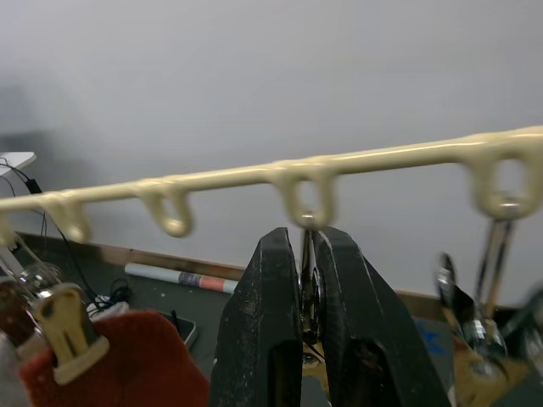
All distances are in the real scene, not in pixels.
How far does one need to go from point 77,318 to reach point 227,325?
8.8 cm

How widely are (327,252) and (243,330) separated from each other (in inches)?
1.19

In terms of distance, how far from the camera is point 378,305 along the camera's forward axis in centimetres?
6.5

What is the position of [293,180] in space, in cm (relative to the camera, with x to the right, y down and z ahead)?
(0.6, -0.6, 9.1)

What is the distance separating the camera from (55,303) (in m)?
0.117

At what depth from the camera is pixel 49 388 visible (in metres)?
0.113

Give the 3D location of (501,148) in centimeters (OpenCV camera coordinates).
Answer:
(5.2, -1.2, 7.4)

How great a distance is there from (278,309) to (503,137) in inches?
2.51

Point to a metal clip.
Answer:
(307,288)

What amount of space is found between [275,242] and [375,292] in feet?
0.087

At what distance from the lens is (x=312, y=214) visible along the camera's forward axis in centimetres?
9.2

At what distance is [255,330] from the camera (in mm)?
61

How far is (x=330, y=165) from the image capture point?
0.287 feet

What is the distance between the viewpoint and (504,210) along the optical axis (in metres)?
0.082

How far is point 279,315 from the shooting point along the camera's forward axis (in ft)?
0.206
